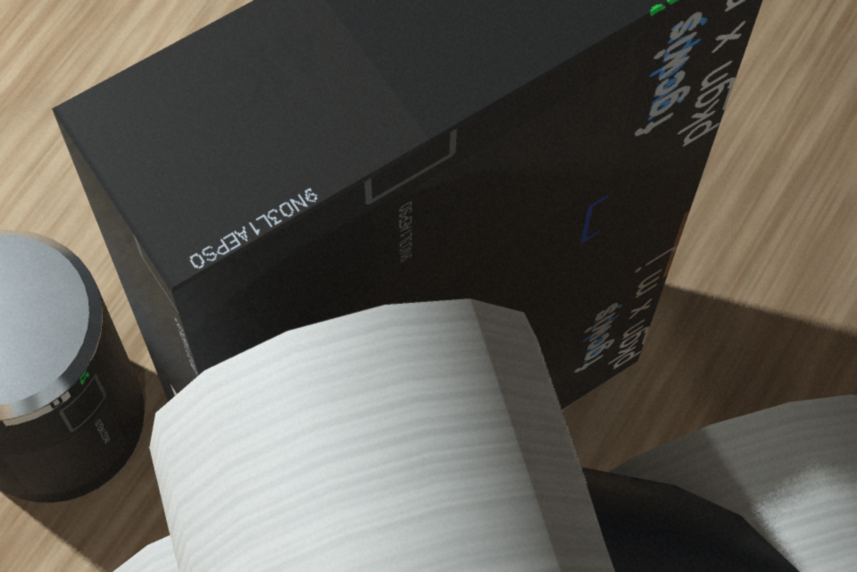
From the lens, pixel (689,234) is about 28.5 in away.
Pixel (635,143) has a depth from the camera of 19.0 in.
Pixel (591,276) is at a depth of 22.1 in.
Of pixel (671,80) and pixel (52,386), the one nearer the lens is pixel (671,80).
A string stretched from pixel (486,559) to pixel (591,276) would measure 8.4 in.
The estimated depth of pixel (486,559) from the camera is 14.3 in.
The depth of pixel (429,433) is 14.7 in.
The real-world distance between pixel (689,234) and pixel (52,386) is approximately 11.5 in.
